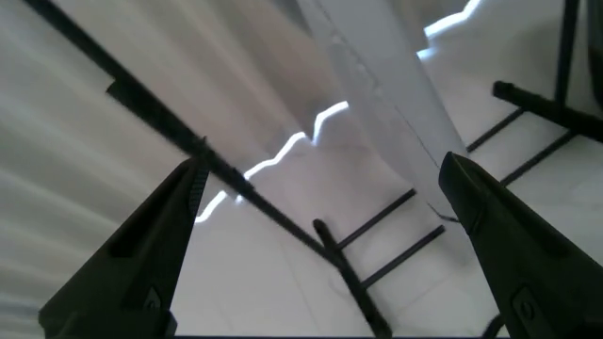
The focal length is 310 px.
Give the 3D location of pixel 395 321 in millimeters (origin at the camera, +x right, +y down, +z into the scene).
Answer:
(240, 376, 758)

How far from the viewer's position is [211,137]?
119.2cm

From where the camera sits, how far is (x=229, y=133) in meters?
1.209

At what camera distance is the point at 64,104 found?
94.0 centimetres

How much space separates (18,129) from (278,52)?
0.859m

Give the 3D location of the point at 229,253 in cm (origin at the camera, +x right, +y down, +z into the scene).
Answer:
(-26.1, 31.1, 114.6)

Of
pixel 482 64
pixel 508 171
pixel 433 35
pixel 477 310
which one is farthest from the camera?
pixel 433 35

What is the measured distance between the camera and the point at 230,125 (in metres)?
1.191

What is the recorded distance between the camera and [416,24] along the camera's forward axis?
116.1 centimetres

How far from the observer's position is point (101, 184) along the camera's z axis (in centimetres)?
112.3

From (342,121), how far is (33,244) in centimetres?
124.9

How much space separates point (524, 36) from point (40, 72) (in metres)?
1.537

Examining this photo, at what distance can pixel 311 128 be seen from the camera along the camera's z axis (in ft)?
4.213

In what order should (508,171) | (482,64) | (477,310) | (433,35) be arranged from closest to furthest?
1. (477,310)
2. (508,171)
3. (482,64)
4. (433,35)

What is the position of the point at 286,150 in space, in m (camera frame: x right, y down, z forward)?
(-0.052, -0.089, 1.324)

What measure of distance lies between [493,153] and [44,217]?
1490 mm

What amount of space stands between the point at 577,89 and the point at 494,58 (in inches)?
11.03

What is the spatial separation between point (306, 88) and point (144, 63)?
22.79 inches

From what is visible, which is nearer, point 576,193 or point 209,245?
point 576,193

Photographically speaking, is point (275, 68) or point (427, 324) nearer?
point (427, 324)

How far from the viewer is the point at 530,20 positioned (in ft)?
3.487

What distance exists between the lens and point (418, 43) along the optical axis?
1.210 m
